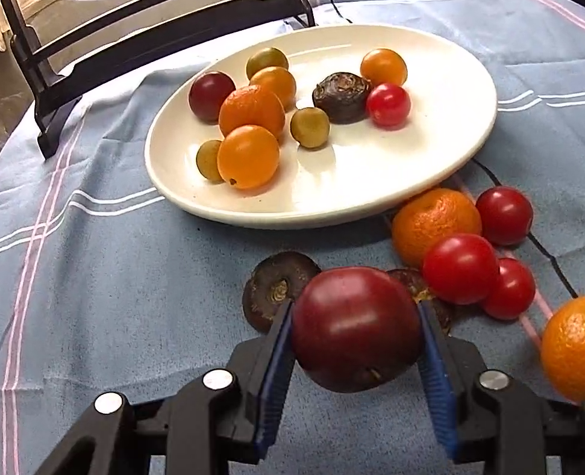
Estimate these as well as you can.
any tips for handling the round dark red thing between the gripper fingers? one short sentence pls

Hold it with a light grip so it doesn't get squashed or slip out.

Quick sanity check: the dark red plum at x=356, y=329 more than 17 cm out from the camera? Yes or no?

no

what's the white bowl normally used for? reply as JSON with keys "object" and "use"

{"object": "white bowl", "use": "holding or serving food"}

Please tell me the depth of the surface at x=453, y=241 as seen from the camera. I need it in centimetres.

13.4 cm

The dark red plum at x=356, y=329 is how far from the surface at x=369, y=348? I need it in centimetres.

0.6 cm

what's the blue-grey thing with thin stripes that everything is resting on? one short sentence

It's a striped cloth covering the surface.

